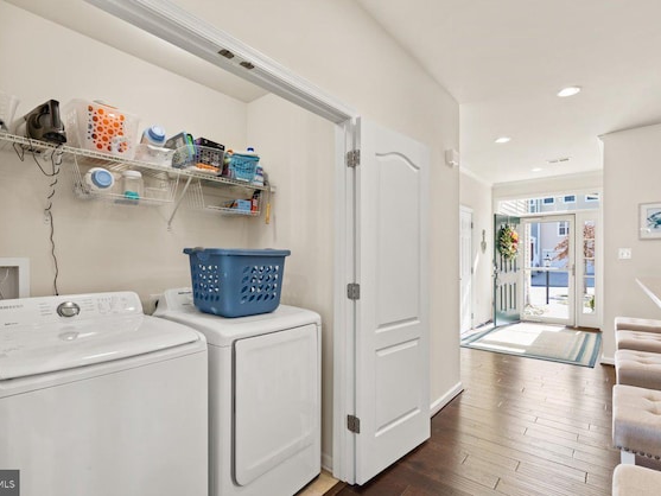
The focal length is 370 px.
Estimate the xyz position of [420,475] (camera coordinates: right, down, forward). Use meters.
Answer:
(0.51, 1.30, 2.10)

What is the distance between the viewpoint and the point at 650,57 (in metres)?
2.60

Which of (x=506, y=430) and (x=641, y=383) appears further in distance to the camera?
(x=506, y=430)

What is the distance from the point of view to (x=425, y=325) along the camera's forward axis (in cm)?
249

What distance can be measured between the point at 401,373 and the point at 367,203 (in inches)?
42.4

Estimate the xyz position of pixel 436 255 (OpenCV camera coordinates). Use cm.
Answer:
(83, 6, 290)

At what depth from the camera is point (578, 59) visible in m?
2.63

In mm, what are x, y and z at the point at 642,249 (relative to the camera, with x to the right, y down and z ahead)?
(3297, 18, 3977)

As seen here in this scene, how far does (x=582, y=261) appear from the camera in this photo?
6241 millimetres

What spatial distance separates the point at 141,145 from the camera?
1.95 meters

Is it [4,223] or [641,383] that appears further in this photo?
[641,383]

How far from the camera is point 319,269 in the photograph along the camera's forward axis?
2.22 m

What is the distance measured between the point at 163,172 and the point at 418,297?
1.75 meters

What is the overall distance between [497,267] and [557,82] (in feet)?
14.2

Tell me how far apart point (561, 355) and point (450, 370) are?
230 cm

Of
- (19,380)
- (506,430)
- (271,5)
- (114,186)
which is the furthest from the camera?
(506,430)

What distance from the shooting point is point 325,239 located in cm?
219

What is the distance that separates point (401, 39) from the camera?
7.82 ft

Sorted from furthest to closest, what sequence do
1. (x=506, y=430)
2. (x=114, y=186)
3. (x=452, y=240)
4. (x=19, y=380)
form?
1. (x=452, y=240)
2. (x=506, y=430)
3. (x=114, y=186)
4. (x=19, y=380)

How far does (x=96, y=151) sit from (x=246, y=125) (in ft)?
4.05

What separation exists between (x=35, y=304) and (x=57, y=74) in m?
1.16

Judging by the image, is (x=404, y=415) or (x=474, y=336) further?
(x=474, y=336)

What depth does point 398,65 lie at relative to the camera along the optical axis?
244cm
